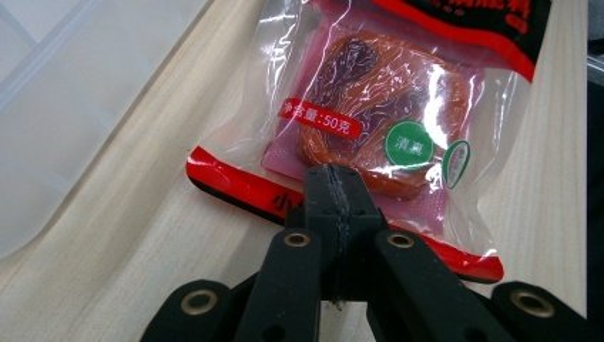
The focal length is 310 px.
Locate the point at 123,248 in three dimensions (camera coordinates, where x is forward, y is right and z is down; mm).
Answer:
(107, -62, 27)

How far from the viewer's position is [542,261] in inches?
4.72

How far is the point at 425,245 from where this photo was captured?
6.7 cm

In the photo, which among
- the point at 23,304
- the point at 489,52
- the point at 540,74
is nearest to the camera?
the point at 23,304

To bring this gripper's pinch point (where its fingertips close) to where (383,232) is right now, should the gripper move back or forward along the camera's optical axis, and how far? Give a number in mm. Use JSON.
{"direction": "back", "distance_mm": 42}

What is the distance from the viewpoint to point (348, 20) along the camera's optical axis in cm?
12.4

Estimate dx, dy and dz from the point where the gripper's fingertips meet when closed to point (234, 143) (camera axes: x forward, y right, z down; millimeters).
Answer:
(12, -37, -19)

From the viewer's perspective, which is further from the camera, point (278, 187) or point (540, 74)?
point (540, 74)

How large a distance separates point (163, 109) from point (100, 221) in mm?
50

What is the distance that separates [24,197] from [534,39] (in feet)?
0.61

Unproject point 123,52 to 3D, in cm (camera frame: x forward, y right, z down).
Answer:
(10.3, -6.0, -4.0)

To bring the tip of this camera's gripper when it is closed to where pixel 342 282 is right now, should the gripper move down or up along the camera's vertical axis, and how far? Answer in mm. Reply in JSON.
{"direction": "down", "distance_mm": 20}

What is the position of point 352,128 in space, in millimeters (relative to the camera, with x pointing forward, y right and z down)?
(99, 16, -14)

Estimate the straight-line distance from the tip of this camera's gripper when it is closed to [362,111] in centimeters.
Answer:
3.2

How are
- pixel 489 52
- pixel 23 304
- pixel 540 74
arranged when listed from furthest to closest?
1. pixel 540 74
2. pixel 489 52
3. pixel 23 304

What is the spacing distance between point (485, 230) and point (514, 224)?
14 millimetres

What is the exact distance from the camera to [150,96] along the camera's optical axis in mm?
130

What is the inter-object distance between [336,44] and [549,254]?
0.386 ft

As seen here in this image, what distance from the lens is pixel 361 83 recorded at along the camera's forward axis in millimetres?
116

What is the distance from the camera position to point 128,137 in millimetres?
122

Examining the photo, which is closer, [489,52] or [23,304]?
[23,304]

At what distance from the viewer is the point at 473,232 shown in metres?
0.12

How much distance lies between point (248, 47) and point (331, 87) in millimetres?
53

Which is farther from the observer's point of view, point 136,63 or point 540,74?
point 540,74

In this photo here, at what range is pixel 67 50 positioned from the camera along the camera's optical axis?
0.258ft

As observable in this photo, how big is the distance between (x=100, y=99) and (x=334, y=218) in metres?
0.09

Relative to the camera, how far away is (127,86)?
11.4 centimetres
